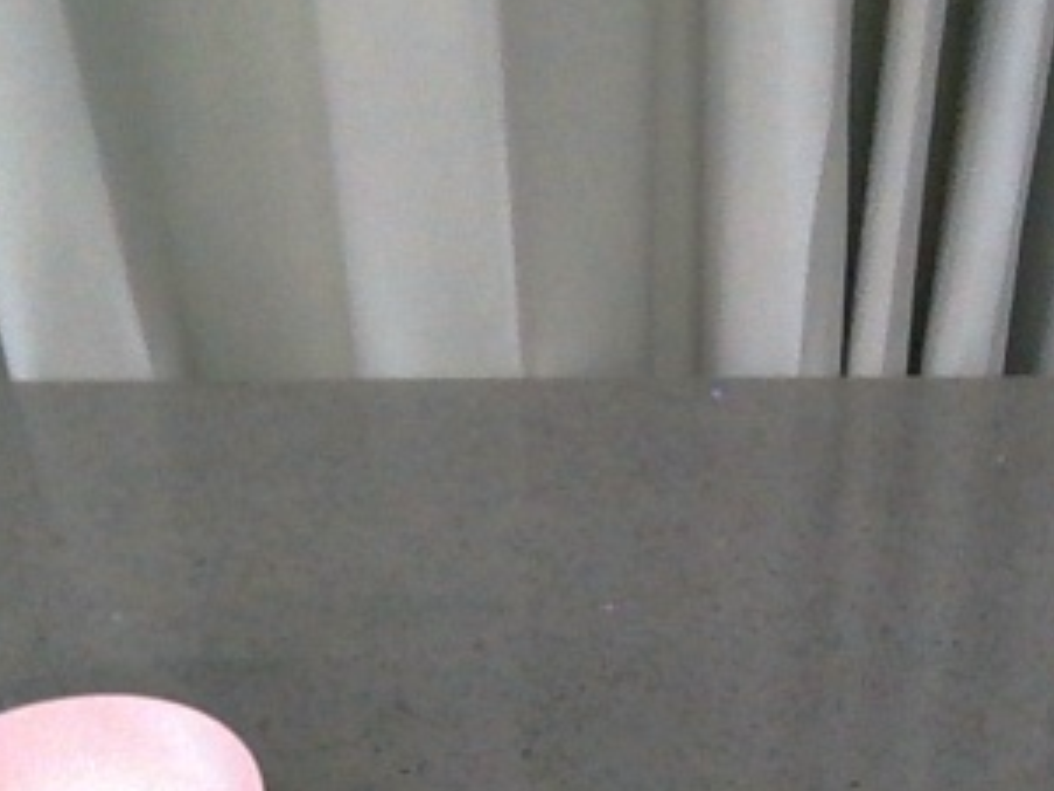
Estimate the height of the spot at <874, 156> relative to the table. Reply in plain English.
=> The spot at <874, 156> is 0.122 m above the table.
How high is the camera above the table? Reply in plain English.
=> The camera is 0.301 m above the table.
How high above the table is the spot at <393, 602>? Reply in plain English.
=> Measured up from the table, the spot at <393, 602> is at 0.000 m.
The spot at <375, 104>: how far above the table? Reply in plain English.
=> Relative to the table, the height of the spot at <375, 104> is 0.143 m.
